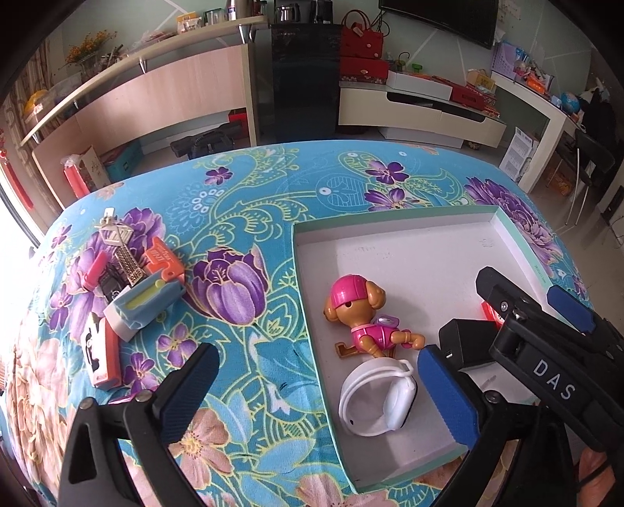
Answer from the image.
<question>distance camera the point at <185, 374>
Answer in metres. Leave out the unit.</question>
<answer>0.078</answer>
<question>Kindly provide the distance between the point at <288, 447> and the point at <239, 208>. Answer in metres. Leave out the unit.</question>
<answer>0.259</answer>
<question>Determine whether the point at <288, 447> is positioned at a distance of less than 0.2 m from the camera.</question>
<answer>Yep.</answer>
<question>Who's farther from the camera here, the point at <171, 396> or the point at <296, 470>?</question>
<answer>point at <296, 470></answer>
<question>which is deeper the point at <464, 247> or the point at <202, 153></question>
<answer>point at <202, 153></answer>
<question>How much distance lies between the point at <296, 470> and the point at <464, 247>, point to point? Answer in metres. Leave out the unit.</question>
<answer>0.290</answer>
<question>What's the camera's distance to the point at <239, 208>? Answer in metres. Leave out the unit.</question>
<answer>0.276</answer>
